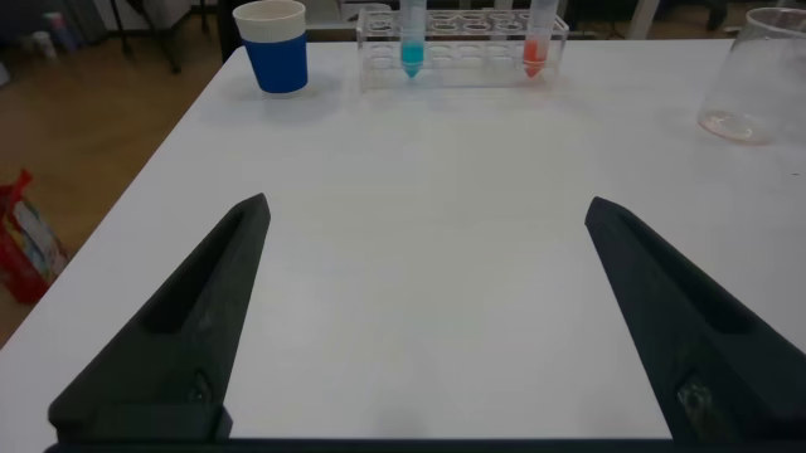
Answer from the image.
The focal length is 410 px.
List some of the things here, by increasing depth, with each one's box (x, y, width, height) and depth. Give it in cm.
clear glass beaker: [698, 8, 108, 137], 37.3 cm
blue and white cup: [233, 0, 74, 94], 42.1 cm
tube with red liquid: [523, 0, 35, 78], 46.3 cm
tube with blue liquid: [400, 0, 27, 78], 48.0 cm
clear test tube rack: [356, 10, 213, 81], 51.3 cm

